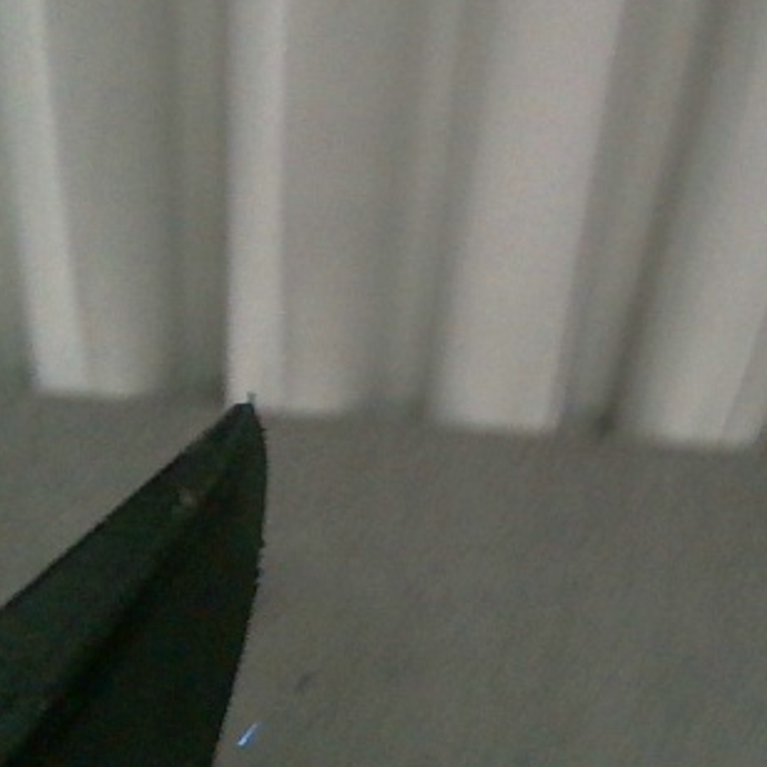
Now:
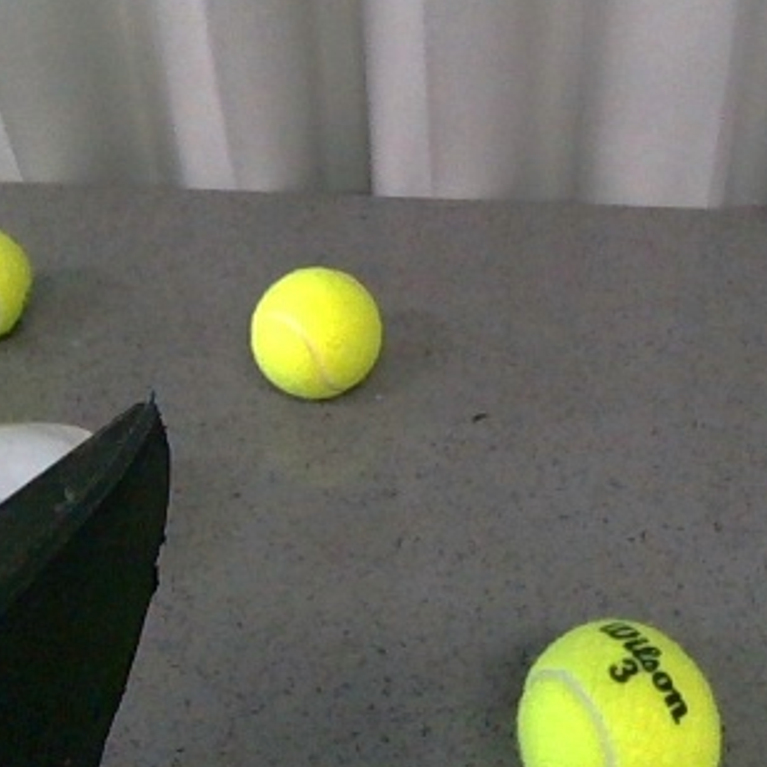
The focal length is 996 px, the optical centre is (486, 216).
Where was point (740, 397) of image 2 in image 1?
[550, 658]
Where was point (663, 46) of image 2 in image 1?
[509, 291]
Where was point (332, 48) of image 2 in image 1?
[196, 268]
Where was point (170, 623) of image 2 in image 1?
out of view
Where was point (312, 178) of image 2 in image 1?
[169, 380]
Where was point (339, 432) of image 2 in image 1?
hidden
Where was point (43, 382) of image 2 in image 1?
out of view
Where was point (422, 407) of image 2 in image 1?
[252, 668]
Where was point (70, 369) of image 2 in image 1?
out of view
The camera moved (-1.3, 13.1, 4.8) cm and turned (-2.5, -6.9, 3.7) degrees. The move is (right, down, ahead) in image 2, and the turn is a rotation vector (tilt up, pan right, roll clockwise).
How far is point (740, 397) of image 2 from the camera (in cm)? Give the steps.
In image 1: (550, 658)
Lens distortion: small
Without the rotation = (550, 658) rotated by (2.5, 6.9, -3.7) degrees = (697, 605)
Shift in y = 605 - 397 = 208 px
Pixels from centre = 605 - 216 = 389 px
Depth = (focal length * move down - pixels from centre * move ahead) / shift = (996 * 13.1 - 389 * 4.8) / 208 = (13047.6 - 1867.2) / 208 = 11180.4 / 208 = 53.8 cm
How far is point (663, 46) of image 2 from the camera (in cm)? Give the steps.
In image 1: (509, 291)
Lens distortion: small
Without the rotation = (509, 291) rotated by (2.5, 6.9, -3.7) degrees = (633, 242)
Shift in y = 242 - 46 = 196 px
Pixels from centre = 242 - 216 = 26 px
Depth = (focal length * move down - pixels from centre * move ahead) / shift = (996 * 13.1 - 26 * 4.8) / 196 = (13047.6 - 124.8) / 196 = 12922.8 / 196 = 65.9 cm
